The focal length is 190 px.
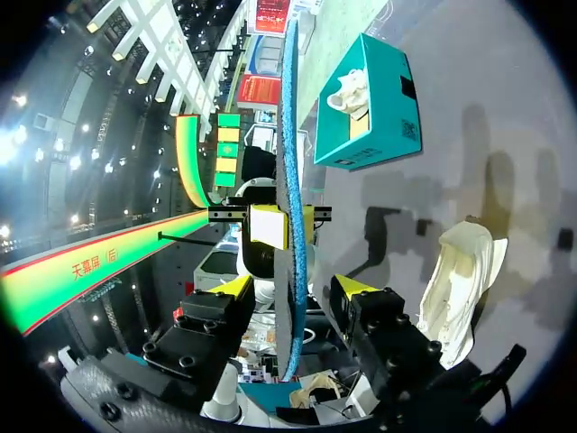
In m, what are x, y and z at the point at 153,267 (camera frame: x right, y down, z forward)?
(-5.658, 2.453, 6.019)

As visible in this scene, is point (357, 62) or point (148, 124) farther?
point (148, 124)

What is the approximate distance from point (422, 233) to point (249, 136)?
7856 mm

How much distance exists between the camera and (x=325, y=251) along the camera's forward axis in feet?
2.82

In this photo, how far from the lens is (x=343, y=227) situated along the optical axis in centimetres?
70.0

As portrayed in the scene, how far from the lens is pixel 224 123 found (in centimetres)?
711.5

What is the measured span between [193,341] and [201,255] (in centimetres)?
822.5

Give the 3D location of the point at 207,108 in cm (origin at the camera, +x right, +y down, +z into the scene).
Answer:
(-369.1, -431.4, 697.1)

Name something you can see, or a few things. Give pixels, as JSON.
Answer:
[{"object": "shoe", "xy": [460, 280]}, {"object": "insole", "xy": [288, 162]}]

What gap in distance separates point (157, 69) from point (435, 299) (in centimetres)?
813.9

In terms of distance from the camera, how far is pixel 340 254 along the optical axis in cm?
70.5

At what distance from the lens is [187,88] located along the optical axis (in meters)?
5.93

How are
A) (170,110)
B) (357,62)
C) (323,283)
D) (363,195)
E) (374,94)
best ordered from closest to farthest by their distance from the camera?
(374,94), (357,62), (363,195), (323,283), (170,110)

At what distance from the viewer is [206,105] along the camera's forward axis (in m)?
6.92

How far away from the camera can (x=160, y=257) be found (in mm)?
6425

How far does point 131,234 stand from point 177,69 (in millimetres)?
6227

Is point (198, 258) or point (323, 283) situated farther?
point (198, 258)

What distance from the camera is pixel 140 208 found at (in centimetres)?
538.3
